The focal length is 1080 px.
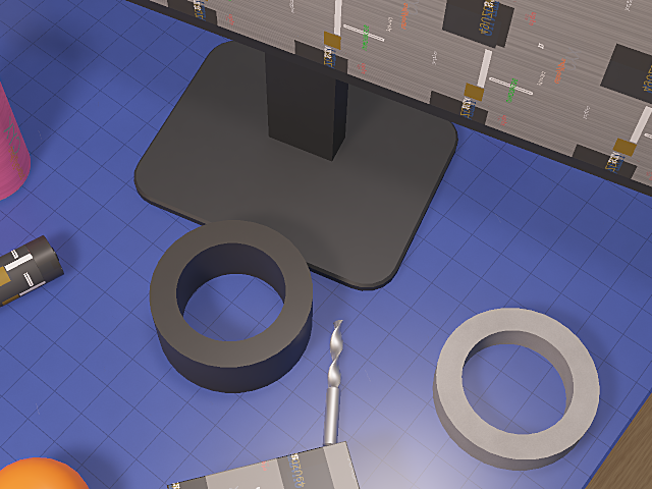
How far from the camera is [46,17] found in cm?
92.3

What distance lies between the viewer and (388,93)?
0.725 meters

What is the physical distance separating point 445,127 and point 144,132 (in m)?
0.241

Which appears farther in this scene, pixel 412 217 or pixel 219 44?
pixel 219 44

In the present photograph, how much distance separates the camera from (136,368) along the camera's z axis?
2.529ft

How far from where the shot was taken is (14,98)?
0.882m

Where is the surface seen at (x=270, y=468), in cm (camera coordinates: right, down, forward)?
(-3.5, 14.0, 67.7)

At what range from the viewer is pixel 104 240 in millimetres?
820

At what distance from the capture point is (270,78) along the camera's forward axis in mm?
788

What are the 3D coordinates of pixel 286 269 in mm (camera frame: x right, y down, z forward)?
(-27, 17, 757)

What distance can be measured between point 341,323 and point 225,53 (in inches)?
10.27

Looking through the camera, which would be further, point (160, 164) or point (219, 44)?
point (219, 44)

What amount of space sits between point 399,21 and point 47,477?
35.4 cm

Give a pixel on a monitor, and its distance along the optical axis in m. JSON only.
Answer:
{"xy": [441, 61], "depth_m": 0.674}

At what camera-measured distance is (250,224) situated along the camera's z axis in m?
0.774

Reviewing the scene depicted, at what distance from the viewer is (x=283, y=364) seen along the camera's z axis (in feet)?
2.467

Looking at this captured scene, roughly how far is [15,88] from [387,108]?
0.306 meters
